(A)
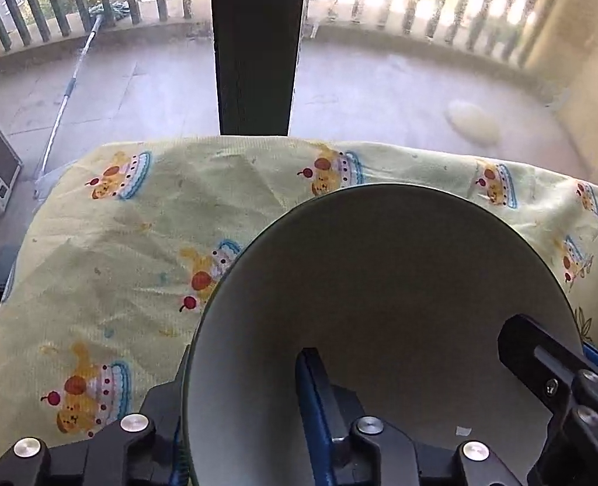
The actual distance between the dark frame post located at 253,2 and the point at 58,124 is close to 134 centimetres.
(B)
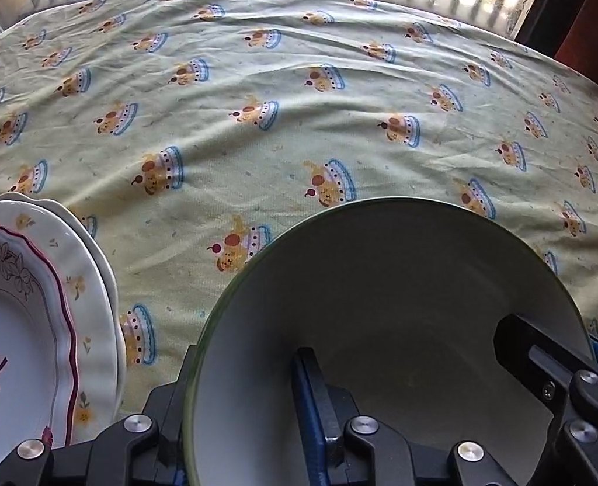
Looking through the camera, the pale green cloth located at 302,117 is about 27 centimetres away.
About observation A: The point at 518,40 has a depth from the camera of 162 centimetres.
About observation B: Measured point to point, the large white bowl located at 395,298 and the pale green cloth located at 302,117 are 19 centimetres apart.
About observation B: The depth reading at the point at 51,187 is 22 centimetres.
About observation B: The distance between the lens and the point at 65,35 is 31 centimetres.
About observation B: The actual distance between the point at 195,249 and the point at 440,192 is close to 18 centimetres.
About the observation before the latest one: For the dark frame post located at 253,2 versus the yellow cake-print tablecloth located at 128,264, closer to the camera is the yellow cake-print tablecloth.
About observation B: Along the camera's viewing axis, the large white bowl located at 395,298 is 12 centimetres out.
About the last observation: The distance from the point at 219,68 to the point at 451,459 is 32 centimetres.
